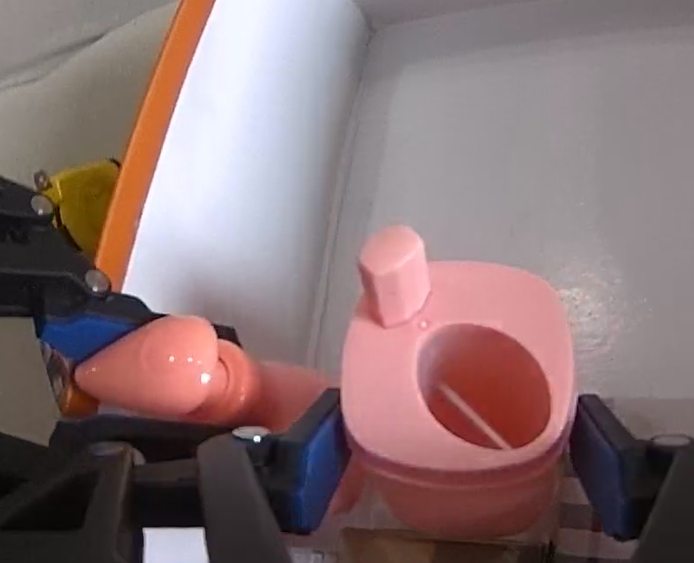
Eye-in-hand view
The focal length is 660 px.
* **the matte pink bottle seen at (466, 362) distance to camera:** 0.130 m
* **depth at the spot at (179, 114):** 0.205 m
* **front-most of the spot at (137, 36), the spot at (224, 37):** The spot at (224, 37)
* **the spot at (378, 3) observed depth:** 0.297 m
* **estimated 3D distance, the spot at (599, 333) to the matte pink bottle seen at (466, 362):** 0.100 m
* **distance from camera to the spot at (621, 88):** 0.242 m
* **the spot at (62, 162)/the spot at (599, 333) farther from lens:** The spot at (62, 162)
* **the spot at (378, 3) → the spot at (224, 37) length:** 0.107 m
